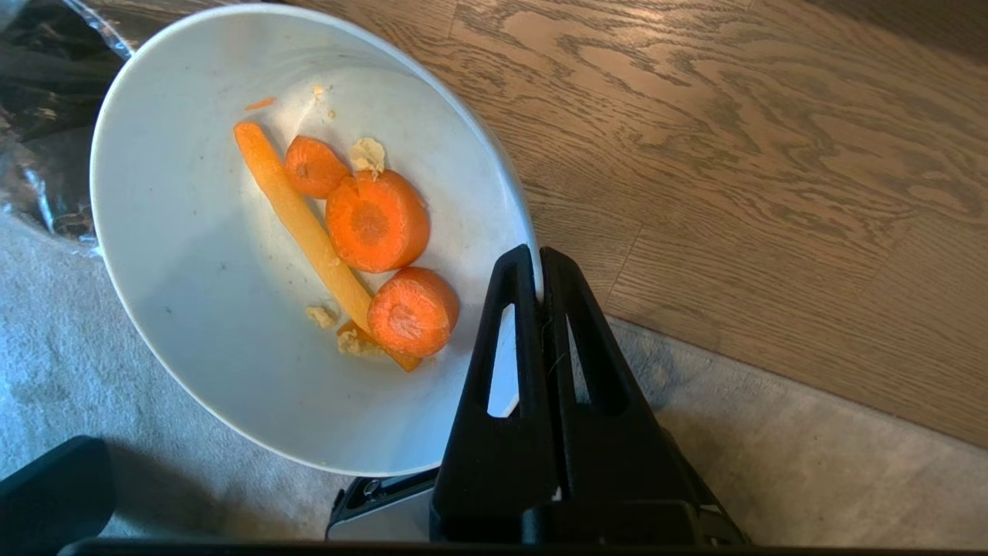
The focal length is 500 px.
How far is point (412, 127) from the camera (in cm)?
13.9
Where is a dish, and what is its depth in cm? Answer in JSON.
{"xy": [192, 309], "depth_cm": 14.8}
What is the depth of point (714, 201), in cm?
62.8
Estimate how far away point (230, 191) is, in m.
0.153
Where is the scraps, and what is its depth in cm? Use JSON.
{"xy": [374, 224], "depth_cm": 14.6}
